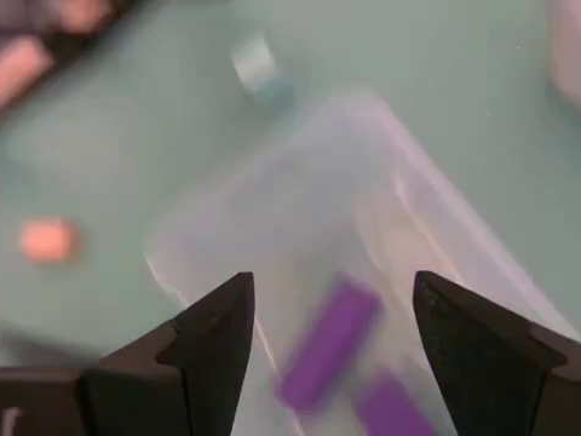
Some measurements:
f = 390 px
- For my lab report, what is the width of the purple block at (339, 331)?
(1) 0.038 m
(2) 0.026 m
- (2)
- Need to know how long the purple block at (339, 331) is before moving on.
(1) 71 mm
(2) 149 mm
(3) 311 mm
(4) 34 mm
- (1)
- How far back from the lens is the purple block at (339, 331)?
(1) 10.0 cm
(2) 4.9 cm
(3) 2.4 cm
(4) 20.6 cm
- (4)
